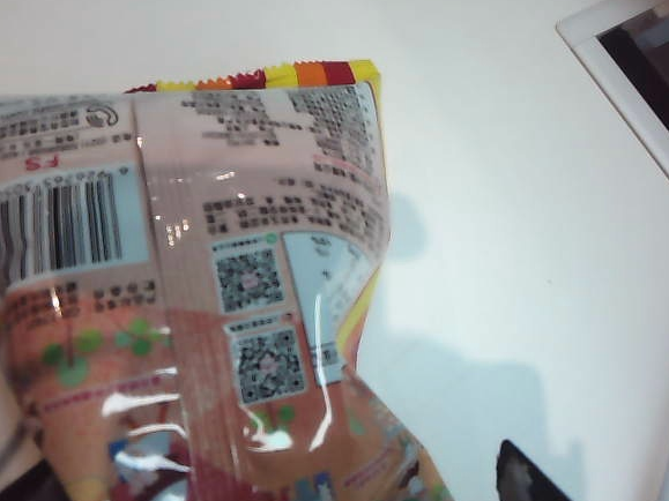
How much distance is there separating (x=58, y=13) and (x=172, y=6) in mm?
45

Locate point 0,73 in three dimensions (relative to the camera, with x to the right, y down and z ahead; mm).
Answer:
(-128, -68, 202)

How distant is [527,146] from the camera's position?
217mm

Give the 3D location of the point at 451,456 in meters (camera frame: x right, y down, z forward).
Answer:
(0.039, 0.069, 0.177)

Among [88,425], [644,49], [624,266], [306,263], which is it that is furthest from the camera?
[644,49]

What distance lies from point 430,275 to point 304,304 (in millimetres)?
102

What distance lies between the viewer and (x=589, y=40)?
23.6 centimetres

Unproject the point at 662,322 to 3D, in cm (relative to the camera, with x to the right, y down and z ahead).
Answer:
(12.4, 2.7, 19.9)

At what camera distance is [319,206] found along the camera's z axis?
0.384 ft

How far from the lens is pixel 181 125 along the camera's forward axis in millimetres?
117

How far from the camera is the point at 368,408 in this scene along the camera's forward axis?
10.5 centimetres

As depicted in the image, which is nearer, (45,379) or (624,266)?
(45,379)

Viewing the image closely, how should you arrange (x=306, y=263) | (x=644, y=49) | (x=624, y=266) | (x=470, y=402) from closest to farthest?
(x=306, y=263)
(x=470, y=402)
(x=624, y=266)
(x=644, y=49)

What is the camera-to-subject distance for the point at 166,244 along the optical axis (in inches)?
4.04

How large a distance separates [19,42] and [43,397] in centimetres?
17.6

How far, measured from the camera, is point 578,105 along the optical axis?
22.5 centimetres

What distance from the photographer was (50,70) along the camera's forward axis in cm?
20.4

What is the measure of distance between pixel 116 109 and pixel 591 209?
0.178 m

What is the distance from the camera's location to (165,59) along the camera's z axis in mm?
212

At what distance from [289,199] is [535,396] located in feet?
0.407

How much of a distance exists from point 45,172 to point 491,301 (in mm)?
150

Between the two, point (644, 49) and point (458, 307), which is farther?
point (644, 49)
